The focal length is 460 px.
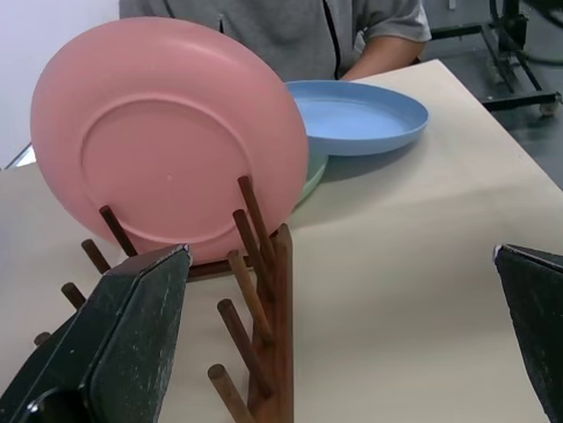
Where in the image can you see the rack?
[261, 343]

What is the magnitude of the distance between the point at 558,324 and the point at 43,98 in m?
0.313

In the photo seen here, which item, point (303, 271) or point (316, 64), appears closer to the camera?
point (303, 271)

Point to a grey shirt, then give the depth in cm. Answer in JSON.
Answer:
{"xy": [273, 6], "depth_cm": 79.7}

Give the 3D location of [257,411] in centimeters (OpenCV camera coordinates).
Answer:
(-1.4, 11.3, 25.1)

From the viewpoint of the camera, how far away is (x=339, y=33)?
834 millimetres

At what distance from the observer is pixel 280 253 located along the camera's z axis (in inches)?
14.15

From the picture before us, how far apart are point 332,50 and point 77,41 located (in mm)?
621

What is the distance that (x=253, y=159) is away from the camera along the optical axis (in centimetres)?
31.9

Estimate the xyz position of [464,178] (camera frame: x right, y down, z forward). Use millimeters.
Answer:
(164, -30, 403)

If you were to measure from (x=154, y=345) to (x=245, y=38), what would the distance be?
0.814 metres

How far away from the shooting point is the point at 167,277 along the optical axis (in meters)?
0.090

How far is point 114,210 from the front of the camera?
1.116 feet

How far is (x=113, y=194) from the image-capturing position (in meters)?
0.334

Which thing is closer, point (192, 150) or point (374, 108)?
point (192, 150)

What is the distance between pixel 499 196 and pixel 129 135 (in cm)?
29.1

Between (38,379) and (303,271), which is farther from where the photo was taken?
(303,271)

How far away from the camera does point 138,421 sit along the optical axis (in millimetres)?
71

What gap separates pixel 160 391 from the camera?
8.1 centimetres
